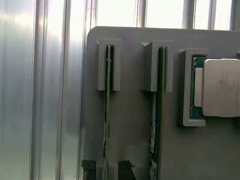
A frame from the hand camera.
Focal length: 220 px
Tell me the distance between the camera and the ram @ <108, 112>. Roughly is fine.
The depth is 15 centimetres.

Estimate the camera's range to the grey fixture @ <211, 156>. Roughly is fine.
That's 19 centimetres.

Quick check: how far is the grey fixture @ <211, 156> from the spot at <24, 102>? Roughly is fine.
It's about 16 centimetres.

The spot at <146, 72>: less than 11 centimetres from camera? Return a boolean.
False

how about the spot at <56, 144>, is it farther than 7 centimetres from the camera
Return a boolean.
True

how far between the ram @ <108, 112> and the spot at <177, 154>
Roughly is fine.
It comes to 7 centimetres.

